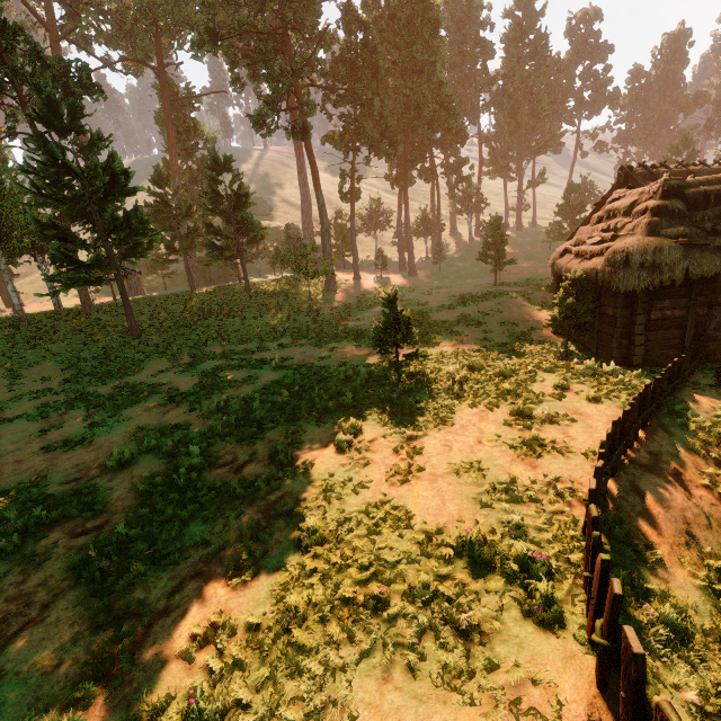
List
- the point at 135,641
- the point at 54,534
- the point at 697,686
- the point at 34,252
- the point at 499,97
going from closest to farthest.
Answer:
the point at 697,686
the point at 135,641
the point at 54,534
the point at 34,252
the point at 499,97

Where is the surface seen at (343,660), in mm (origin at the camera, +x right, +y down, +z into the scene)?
(-208, 3582, 4301)

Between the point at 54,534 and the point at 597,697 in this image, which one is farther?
the point at 54,534

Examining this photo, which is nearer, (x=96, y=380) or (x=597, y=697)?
(x=597, y=697)

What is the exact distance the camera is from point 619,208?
14.2m

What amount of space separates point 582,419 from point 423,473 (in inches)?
188

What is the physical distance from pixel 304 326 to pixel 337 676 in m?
23.1

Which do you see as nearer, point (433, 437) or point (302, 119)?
point (433, 437)

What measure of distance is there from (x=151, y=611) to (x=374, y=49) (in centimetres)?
4292

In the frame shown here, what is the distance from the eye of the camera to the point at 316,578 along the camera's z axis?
553 centimetres

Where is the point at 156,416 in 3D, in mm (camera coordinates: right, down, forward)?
(-7533, 2054, 13281)

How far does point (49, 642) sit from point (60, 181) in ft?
81.3

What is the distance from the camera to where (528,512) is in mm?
6551

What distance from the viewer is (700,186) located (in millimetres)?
12383

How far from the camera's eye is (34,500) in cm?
907

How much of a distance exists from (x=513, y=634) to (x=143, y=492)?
829 cm

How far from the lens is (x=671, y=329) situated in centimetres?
1266

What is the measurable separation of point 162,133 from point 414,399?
170 ft

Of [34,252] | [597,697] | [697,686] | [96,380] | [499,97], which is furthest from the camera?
[499,97]

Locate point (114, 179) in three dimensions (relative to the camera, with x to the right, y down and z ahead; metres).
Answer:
(-13.82, -10.15, 20.23)

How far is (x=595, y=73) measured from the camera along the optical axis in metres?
54.0

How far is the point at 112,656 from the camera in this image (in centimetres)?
498

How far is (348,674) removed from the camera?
4.18 m
